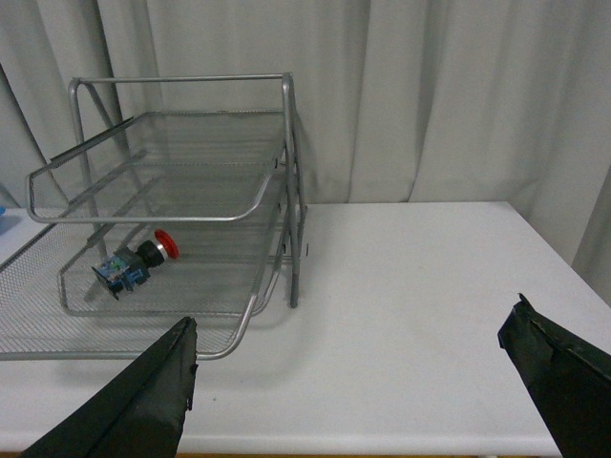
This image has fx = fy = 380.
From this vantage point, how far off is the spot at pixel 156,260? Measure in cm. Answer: 41.4
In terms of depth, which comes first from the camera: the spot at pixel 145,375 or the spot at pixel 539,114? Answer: spot at pixel 145,375
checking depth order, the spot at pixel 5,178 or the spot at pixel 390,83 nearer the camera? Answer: spot at pixel 390,83
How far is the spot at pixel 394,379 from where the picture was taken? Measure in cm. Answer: 38.9
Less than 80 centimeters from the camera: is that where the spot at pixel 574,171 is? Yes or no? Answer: Yes
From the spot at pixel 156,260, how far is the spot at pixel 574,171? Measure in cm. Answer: 65.1
